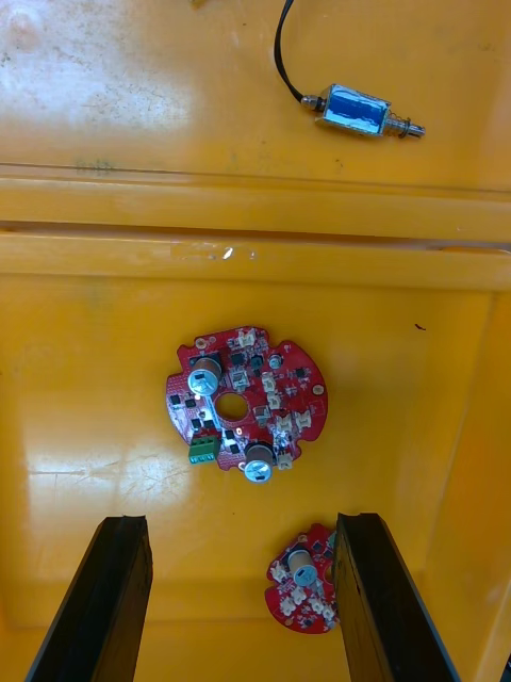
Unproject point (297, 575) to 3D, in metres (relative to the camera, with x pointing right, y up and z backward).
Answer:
(0.033, -0.156, -0.263)

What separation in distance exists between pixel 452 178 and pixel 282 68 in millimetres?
102

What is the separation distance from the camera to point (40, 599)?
0.292 metres

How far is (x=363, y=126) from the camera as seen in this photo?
0.626 ft

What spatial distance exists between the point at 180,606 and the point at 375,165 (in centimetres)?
32.0

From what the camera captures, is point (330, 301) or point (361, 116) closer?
point (361, 116)

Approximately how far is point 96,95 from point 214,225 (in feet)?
0.325

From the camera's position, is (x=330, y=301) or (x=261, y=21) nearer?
(x=261, y=21)

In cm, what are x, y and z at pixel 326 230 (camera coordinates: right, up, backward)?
(3.0, 3.7, -15.5)

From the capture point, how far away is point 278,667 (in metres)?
0.292

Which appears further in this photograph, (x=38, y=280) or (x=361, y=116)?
(x=38, y=280)

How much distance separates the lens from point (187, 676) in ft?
0.935

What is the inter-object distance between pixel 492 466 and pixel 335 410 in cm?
9.5

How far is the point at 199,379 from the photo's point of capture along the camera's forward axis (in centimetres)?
21.6

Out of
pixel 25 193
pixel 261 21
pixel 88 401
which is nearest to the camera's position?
pixel 25 193

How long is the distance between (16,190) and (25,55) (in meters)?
0.087

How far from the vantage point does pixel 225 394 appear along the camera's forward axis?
0.241 metres

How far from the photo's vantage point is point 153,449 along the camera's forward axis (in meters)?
0.255

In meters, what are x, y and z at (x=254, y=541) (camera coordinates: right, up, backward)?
(0.007, -0.145, -0.285)

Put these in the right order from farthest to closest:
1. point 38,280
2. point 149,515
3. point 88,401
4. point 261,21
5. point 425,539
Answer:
point 425,539, point 149,515, point 88,401, point 38,280, point 261,21

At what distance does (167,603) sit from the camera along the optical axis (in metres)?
0.300

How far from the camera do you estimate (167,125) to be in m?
0.198

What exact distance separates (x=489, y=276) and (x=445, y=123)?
3.57 inches
